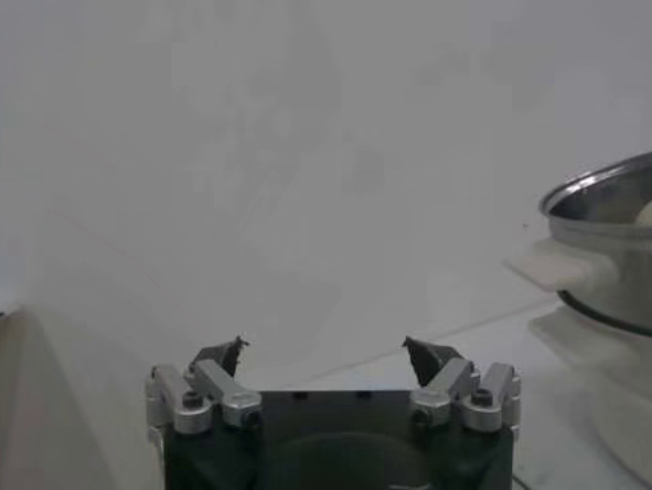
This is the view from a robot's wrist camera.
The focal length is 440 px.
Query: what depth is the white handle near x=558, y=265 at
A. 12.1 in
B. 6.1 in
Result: A.
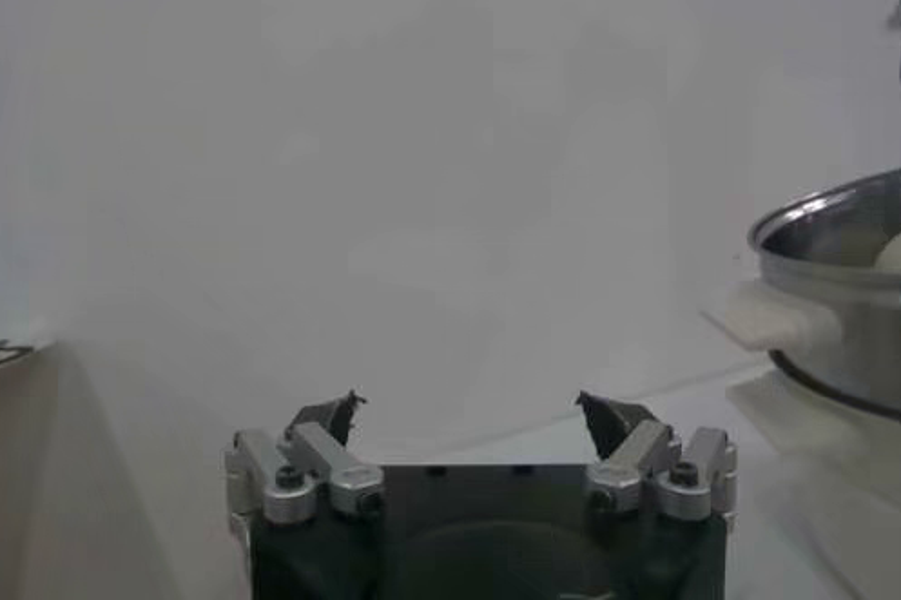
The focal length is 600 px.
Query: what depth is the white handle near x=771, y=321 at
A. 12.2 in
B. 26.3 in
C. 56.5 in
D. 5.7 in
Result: A.
